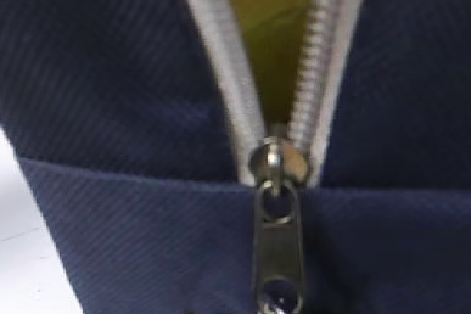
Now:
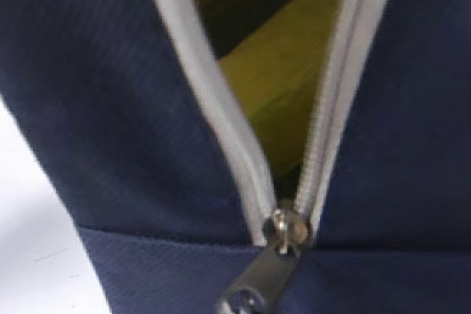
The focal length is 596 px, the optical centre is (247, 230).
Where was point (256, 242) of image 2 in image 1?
[241, 179]
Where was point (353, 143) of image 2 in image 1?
[377, 18]
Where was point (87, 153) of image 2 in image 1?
[17, 41]
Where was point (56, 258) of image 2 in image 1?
[25, 242]
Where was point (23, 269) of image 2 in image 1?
out of view
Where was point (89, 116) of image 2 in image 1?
out of view
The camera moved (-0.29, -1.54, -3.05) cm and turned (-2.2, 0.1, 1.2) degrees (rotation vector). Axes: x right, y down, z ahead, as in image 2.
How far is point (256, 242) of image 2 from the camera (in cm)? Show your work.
Same point in image 1: (241, 179)
Lens distortion: small
Without the rotation = (241, 179) rotated by (2.2, -0.1, -1.2) degrees = (239, 156)
Parallax in y = 156 − 242 = -86 px
Pixels from centre = 156 − 230 = -74 px
Depth = (focal length × move down − pixels from centre × move ahead) / parallax = (596 × (-1.54) − (-74) × (-3.05)) / (-86) = (-917.84 − 225.7) / (-86) = -1143.54 / (-86) = 13.3 cm
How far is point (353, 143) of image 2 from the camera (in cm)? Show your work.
Same point in image 1: (377, 18)
Lens distortion: small
Without the rotation = (377, 18) rotated by (2.2, -0.1, -1.2) degrees = (373, -11)
Parallax in y = -11 − 143 = -154 px
Pixels from centre = -11 − 230 = -241 px
Depth = (focal length × move down − pixels from centre × move ahead) / parallax = (596 × (-1.54) − (-241) × (-3.05)) / (-154) = (-917.84 − 735.05) / (-154) = -1652.89 / (-154) = 10.7 cm
